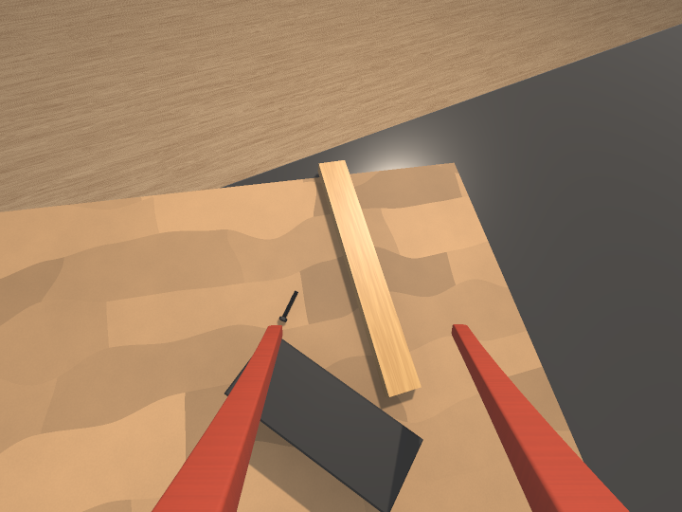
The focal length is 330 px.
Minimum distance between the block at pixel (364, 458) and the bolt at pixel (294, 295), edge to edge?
1.2 cm

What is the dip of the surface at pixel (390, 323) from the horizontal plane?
0°

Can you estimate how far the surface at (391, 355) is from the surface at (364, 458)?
5.9 cm

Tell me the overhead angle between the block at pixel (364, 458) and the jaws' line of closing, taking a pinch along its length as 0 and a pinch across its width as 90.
33°

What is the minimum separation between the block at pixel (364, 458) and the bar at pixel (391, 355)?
1.0 cm

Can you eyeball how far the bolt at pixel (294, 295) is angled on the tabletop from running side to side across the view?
68°

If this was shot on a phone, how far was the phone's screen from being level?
24°

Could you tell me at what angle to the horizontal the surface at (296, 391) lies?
0°

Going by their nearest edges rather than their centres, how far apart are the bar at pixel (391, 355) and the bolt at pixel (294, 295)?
3.7 cm

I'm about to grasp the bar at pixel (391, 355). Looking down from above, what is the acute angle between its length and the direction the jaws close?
75°

